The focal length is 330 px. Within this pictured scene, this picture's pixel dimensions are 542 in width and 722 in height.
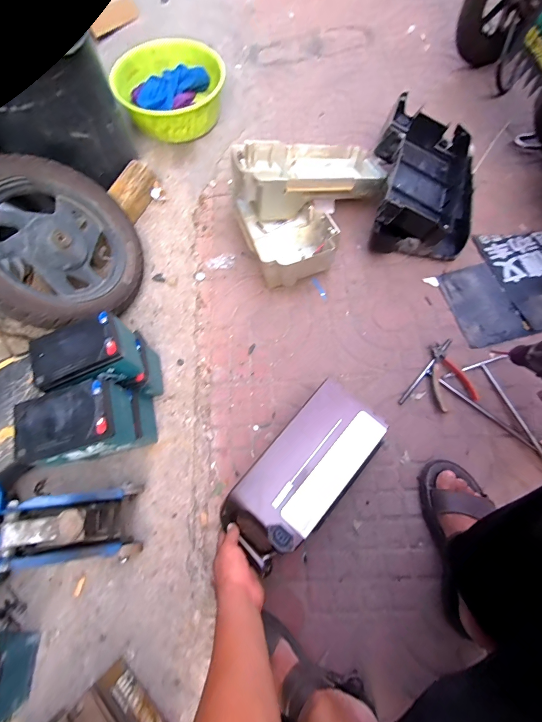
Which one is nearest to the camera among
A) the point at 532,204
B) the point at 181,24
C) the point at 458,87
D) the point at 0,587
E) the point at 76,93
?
the point at 0,587

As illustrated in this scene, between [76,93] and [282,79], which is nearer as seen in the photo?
[76,93]

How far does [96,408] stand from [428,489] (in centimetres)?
61.5

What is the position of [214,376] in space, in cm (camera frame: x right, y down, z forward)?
(-13.2, 3.8, 78.3)

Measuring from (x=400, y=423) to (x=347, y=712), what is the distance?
1.551 ft

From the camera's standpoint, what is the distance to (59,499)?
0.57m

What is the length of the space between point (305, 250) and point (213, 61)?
71.2cm

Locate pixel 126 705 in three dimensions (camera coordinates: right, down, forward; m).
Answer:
(-0.216, 0.514, 0.497)

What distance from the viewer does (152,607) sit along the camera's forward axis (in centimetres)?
58.0

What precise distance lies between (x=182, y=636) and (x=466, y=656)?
48.7 cm

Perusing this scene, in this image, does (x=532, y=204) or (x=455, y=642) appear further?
(x=532, y=204)

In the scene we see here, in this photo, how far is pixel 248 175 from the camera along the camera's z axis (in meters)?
0.76

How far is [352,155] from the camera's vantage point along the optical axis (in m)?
0.92

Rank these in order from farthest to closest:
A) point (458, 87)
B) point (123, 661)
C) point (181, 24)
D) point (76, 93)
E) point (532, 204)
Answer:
1. point (181, 24)
2. point (458, 87)
3. point (532, 204)
4. point (76, 93)
5. point (123, 661)

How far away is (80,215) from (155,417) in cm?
50.2

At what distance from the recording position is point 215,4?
1388 millimetres

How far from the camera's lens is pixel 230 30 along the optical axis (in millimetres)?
1257

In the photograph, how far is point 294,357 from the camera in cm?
77.3

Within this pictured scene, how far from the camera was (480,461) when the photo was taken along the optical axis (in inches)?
26.43

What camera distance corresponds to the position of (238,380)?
30.46 inches

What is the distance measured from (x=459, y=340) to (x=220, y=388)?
56.2 centimetres

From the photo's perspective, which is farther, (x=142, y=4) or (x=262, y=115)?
(x=142, y=4)

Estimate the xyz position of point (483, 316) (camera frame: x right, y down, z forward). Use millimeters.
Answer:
(498, -104, 779)
